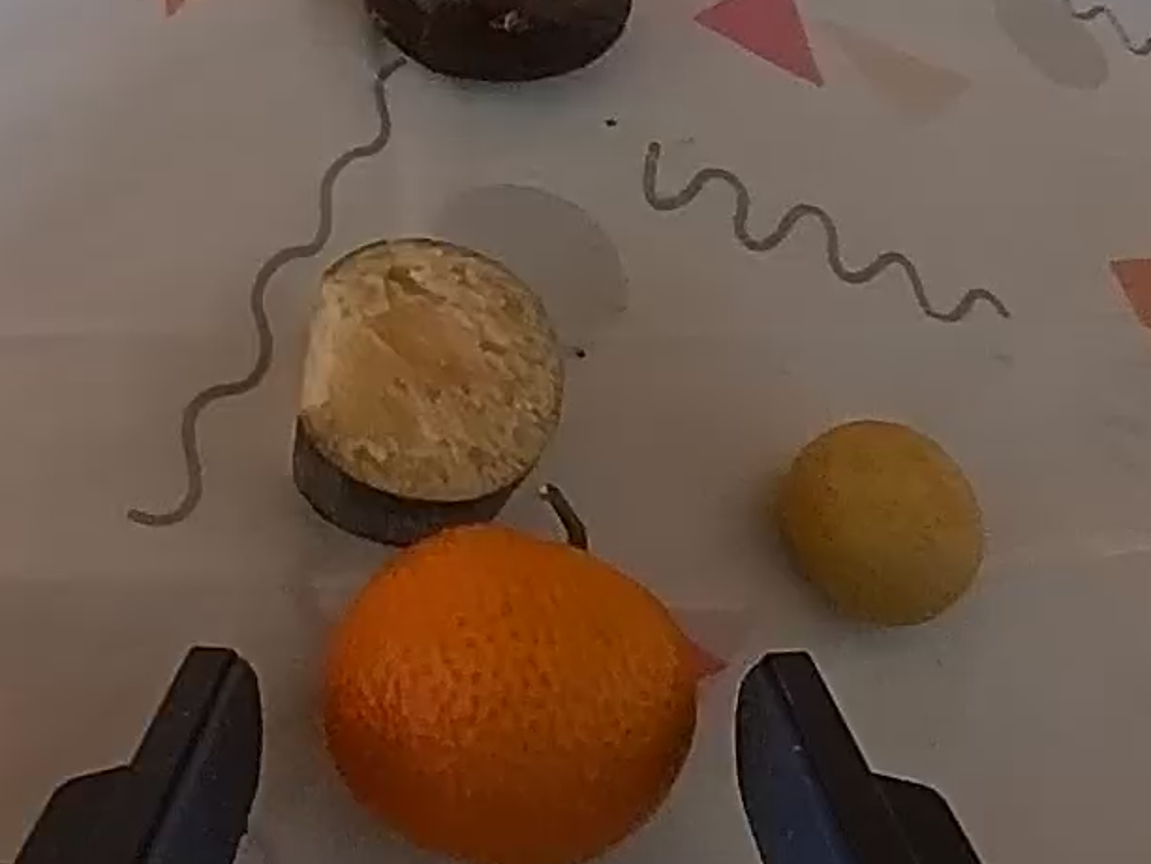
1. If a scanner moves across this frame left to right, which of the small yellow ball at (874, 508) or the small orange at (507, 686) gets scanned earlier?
The small orange
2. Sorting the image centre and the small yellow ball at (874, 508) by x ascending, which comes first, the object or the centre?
The centre
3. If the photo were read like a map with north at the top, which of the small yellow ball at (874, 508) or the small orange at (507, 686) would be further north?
The small yellow ball
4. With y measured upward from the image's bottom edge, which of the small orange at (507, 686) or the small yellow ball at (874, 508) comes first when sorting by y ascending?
The small orange
